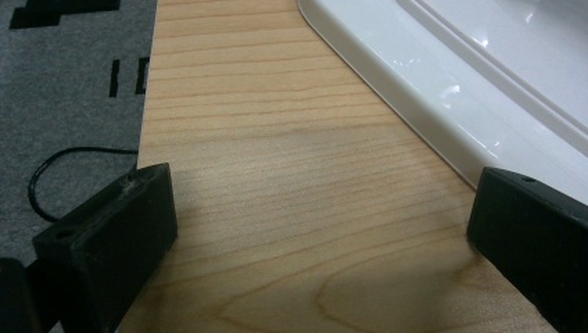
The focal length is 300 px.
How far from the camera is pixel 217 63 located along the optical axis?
0.422 feet

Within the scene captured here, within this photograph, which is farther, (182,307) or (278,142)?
(278,142)

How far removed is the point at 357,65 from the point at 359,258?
0.077m

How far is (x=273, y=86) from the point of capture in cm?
12.3

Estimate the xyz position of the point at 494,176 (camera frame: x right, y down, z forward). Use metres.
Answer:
(0.050, 0.003, 0.074)

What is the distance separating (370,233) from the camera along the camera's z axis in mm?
99

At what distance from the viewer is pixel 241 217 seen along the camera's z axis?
10.1 centimetres

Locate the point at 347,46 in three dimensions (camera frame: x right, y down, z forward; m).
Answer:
(0.022, -0.050, 0.124)

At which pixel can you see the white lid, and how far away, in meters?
(486,75), 0.121 meters

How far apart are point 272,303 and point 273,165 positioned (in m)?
0.045

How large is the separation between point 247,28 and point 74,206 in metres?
0.814

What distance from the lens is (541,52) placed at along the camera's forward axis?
13.0cm

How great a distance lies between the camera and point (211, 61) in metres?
0.129

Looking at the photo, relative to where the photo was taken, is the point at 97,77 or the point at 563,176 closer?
the point at 563,176

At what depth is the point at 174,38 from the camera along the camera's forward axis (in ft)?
0.441

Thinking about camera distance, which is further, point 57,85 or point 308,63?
point 57,85

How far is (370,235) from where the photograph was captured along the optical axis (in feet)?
0.324

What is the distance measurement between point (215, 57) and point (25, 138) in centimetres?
97.9
